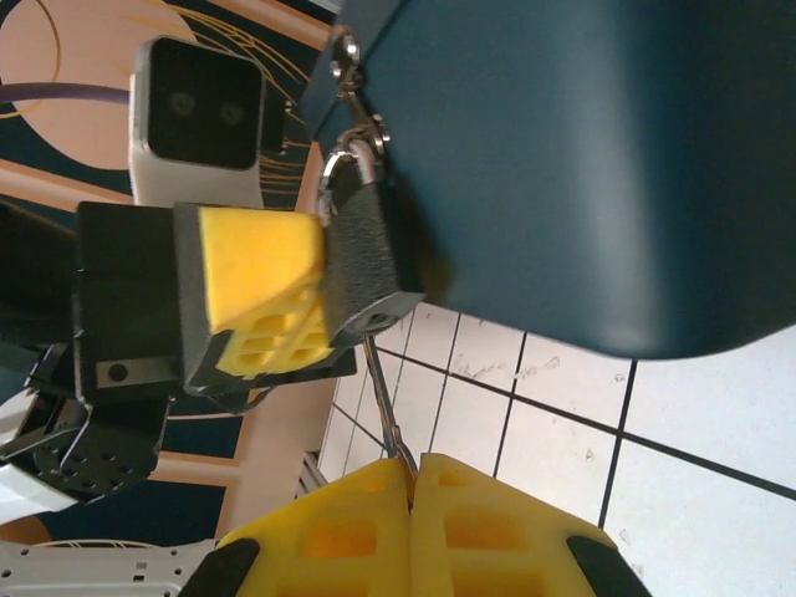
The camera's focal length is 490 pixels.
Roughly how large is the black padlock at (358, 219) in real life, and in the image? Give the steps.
Physical size ≈ 4.6 cm
Endpoints: (346, 150), (379, 331)
Size in pixels = √((379 − 346)² + (331 − 150)²) = 184 px
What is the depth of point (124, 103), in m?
0.677
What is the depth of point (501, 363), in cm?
38.2
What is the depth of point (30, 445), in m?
0.250
